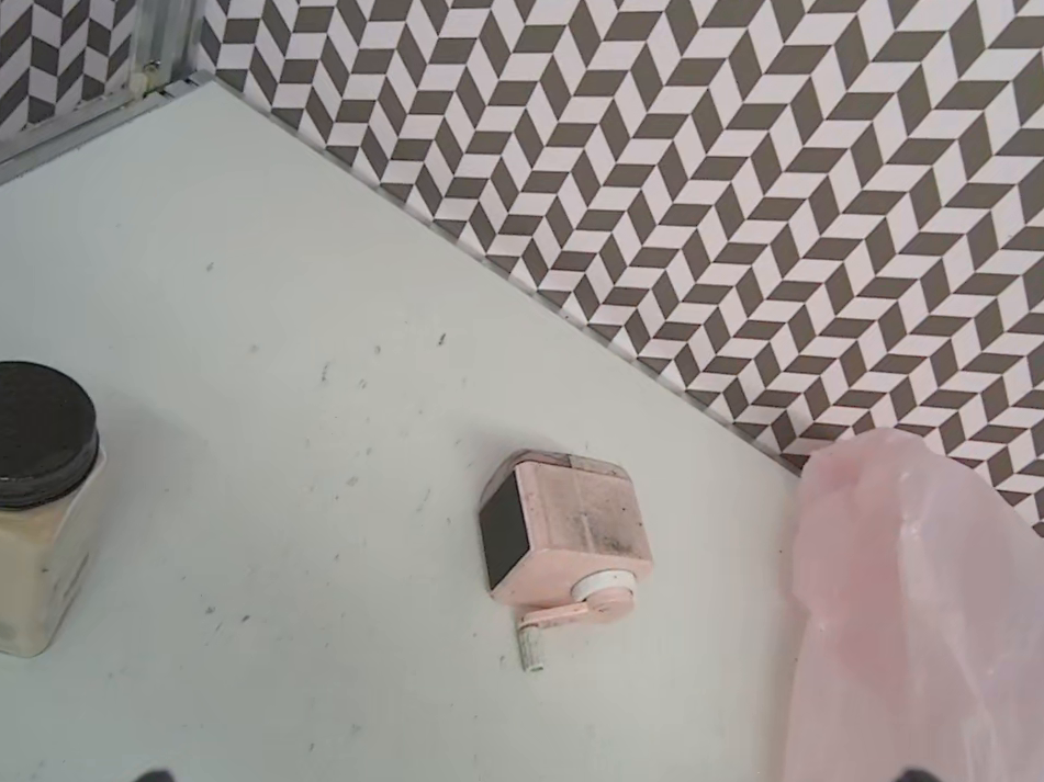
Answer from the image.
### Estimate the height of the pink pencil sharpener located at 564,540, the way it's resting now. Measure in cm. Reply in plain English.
Its top is 6.1 cm up.

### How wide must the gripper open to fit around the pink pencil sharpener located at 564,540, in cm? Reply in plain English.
8.5 cm or so.

